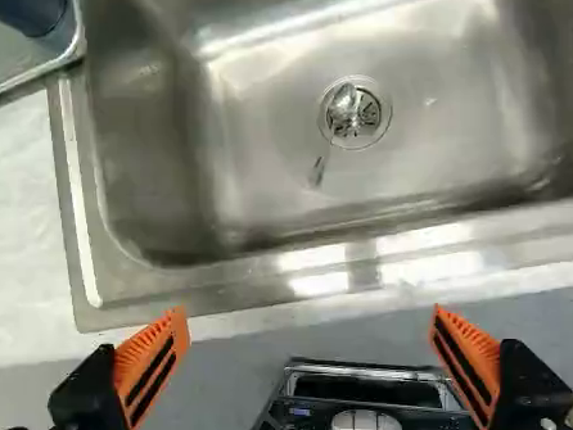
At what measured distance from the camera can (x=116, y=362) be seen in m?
0.128

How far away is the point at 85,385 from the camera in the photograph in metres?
0.114

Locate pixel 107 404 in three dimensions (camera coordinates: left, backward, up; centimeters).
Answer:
(6.5, -10.9, -6.9)

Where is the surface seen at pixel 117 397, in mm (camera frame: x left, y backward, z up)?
(63, -113, -69)

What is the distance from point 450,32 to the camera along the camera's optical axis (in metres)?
0.440

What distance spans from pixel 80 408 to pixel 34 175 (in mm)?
280

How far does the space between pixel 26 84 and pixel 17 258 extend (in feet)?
0.542

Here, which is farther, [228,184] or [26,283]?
[228,184]

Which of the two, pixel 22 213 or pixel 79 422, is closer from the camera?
pixel 79 422

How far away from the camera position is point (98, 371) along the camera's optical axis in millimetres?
117

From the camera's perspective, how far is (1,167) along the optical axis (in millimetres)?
309

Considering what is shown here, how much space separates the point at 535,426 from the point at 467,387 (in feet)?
0.123

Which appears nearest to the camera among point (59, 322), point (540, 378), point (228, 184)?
point (540, 378)

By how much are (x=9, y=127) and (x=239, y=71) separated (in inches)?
11.86

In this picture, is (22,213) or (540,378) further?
(22,213)

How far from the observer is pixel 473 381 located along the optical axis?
12.4 centimetres

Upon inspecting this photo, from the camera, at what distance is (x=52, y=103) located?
1.009ft

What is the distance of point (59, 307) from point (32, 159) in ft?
0.461

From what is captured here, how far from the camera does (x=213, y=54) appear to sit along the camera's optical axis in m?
0.507

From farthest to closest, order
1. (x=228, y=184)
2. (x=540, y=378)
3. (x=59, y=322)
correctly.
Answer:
(x=228, y=184) > (x=59, y=322) > (x=540, y=378)

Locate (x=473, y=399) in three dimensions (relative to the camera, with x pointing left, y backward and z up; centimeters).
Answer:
(-8.2, -12.3, -8.1)

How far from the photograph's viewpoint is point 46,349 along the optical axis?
0.940ft

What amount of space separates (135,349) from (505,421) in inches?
6.02
